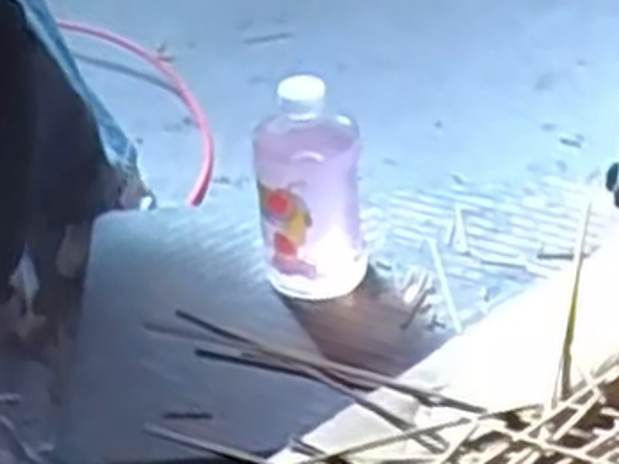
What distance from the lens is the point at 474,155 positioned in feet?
5.048

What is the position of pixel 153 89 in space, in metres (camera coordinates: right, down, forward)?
(-0.215, -0.196, 1.750)

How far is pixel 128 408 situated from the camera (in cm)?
106.2

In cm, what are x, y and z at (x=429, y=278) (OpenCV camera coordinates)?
(10.8, 4.1, 114.6)

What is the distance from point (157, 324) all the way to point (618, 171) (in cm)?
46.7

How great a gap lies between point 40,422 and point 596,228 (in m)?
0.569

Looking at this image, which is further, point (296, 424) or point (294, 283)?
point (294, 283)

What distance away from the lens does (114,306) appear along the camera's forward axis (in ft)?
3.748

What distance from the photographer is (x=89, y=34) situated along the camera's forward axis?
1843mm

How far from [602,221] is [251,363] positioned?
0.381 m

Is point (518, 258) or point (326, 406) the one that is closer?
point (326, 406)

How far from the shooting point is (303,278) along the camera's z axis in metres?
1.130

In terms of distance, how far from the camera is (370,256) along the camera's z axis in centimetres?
117.7

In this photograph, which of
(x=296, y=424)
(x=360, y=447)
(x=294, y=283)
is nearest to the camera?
(x=360, y=447)

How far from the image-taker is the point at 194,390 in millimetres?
1060

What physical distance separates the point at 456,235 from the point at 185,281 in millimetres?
257

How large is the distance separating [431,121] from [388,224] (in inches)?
16.44

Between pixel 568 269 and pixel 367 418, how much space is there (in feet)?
1.230

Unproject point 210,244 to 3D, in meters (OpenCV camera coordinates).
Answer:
(-0.094, 0.012, 1.210)

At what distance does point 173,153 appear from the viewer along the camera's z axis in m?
1.569

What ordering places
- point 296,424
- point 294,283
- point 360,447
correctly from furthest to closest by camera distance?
point 294,283
point 296,424
point 360,447

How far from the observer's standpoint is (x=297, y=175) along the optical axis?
109.3 centimetres

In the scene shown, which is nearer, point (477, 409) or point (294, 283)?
point (477, 409)
